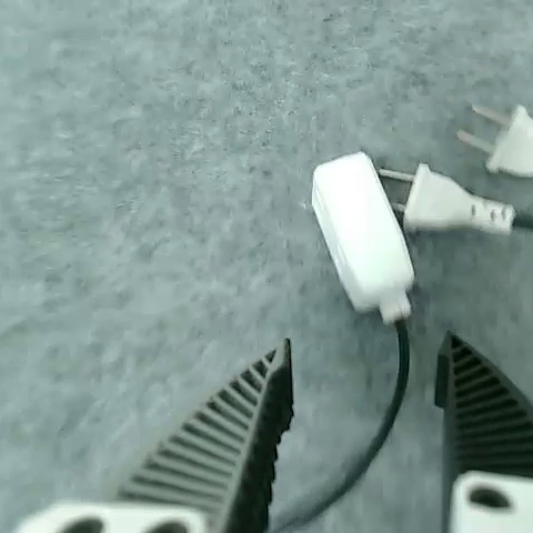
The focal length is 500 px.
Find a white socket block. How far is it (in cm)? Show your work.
Location: (363, 235)
Edge pixels: (334, 160), (395, 319)
Size in the image = sqrt((395 - 334)**2 + (319 - 160)**2) = 170 px
Physical size ~ 5.0 cm
Depth = focal length * physical size / size in the image = 500 * 5.0 / 170 = 14.7 cm
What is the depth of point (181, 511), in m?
0.075
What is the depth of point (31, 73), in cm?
16.0
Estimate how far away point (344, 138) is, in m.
0.158
